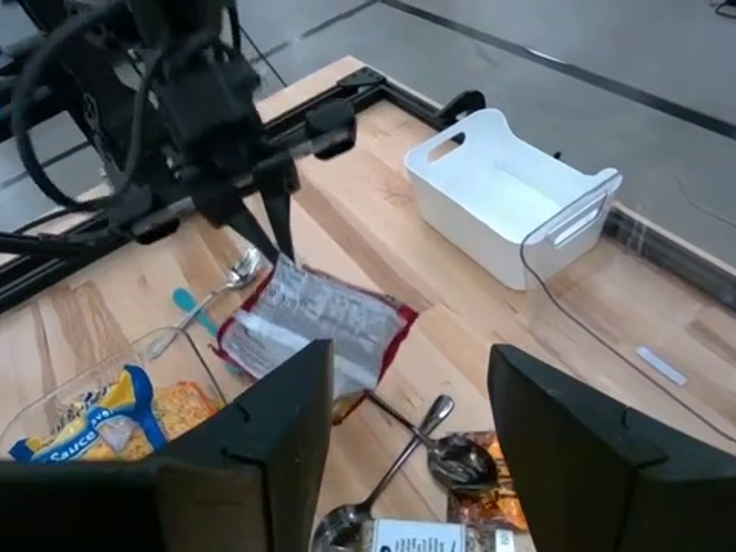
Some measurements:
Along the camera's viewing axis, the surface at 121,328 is 591 millimeters out.
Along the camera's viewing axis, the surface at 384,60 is 2754 millimeters out.
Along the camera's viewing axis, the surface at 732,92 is 2011 millimeters out.
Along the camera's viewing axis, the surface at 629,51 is 2349 millimeters out.
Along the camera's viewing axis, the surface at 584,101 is 2169 millimeters out.
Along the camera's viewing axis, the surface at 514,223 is 565 millimeters out.
